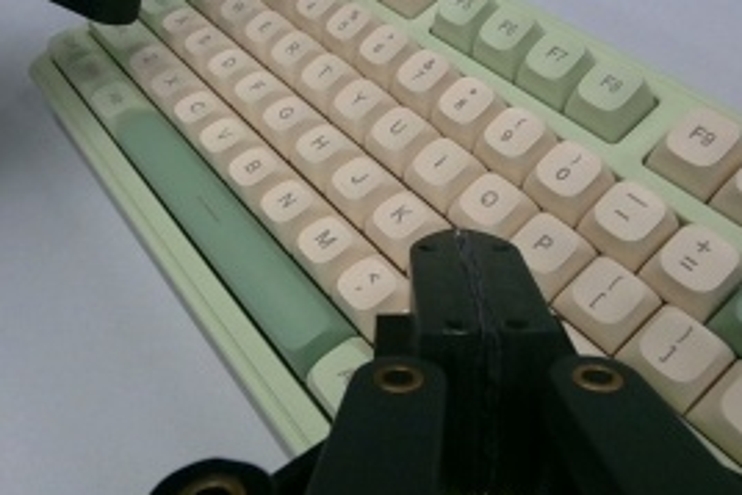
width of the space bar at pixel <303, 324>? Roughly is fine. Tell me briefly.
It's about 18 mm across.
